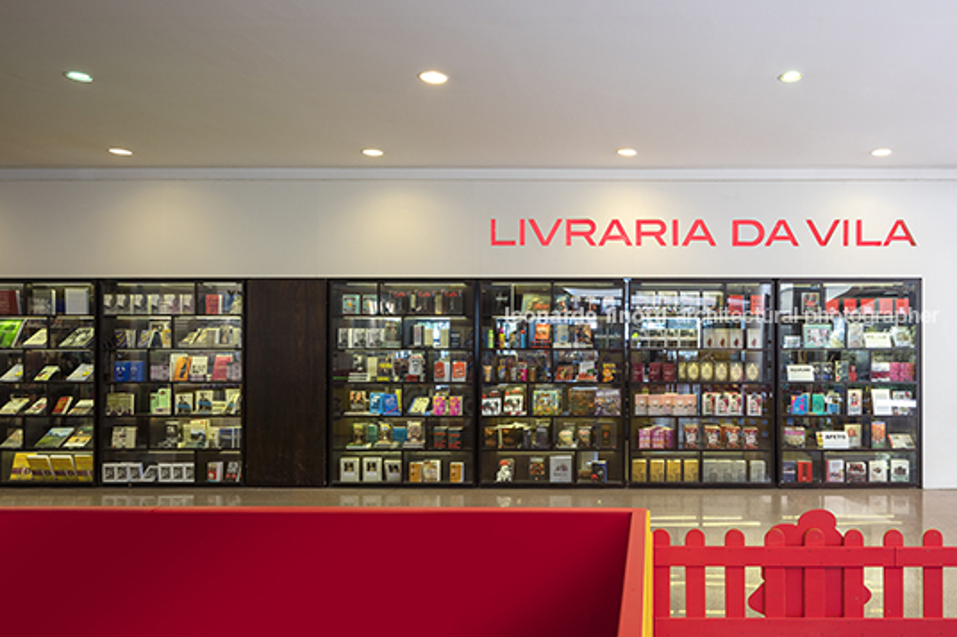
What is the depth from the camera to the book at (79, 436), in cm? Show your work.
Opposite edges: (64, 443), (90, 443)
True span parallel to the image plane: about 27.3 cm
Apparent span = 90 - 64 = 26 px
Focal length: about 630 px
Distance from the camera = focal length * true span / apparent span = 630 * 27.3 / 26 = 661.5 cm
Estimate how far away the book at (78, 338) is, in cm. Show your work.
Opposite edges: (60, 342), (91, 342)
True span parallel to the image plane: about 31.3 cm
Apparent span = 91 - 60 = 31 px
Distance from the camera = focal length * true span / apparent span = 630 * 31.3 / 31 = 636.1 cm
